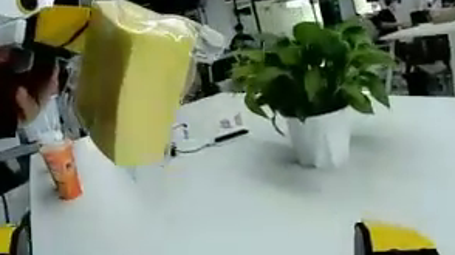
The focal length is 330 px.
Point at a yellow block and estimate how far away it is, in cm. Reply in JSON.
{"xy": [138, 48], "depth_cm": 15.8}
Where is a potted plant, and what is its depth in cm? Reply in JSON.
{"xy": [310, 74], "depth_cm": 58.6}
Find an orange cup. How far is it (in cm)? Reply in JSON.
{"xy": [59, 156], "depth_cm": 80.9}
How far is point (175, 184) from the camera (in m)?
0.800
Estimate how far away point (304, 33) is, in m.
0.613
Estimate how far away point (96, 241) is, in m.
0.586
